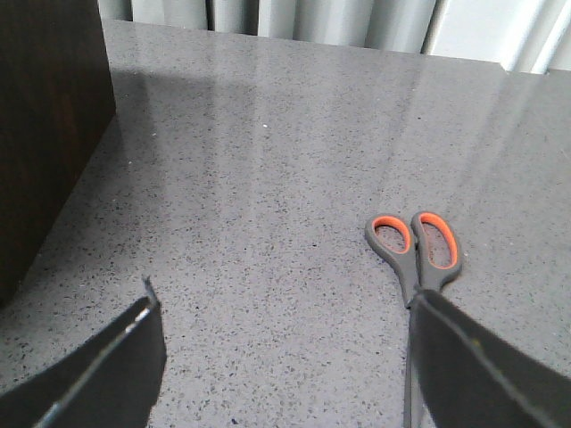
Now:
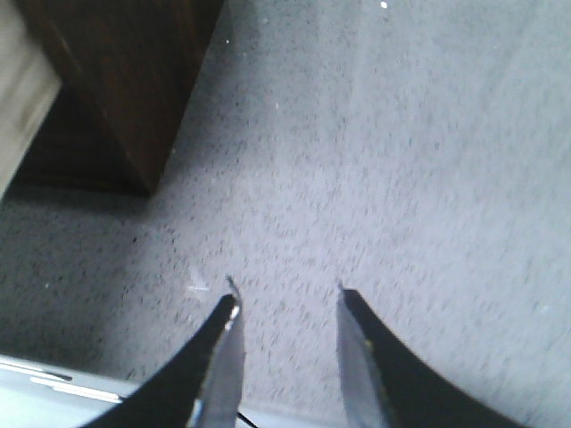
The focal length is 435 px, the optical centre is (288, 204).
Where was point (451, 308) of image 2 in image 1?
[333, 408]
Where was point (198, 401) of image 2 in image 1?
on the gripper
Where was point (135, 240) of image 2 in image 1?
out of view
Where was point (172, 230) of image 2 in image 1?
[24, 344]
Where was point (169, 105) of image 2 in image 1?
[38, 208]
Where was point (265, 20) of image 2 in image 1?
[153, 133]
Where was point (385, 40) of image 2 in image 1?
[267, 153]
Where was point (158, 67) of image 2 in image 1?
[26, 168]
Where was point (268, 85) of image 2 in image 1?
[152, 190]
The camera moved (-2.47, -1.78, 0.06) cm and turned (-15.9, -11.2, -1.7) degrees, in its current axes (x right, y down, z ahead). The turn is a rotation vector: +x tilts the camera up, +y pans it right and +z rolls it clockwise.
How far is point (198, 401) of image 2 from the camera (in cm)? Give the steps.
Match in image 1: it moves with the camera, so can't triangulate
Depth by eye ≈ 6.9 cm
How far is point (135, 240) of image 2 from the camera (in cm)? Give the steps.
Match in image 1: out of view, so can't triangulate
Depth by eye ≈ 31.2 cm
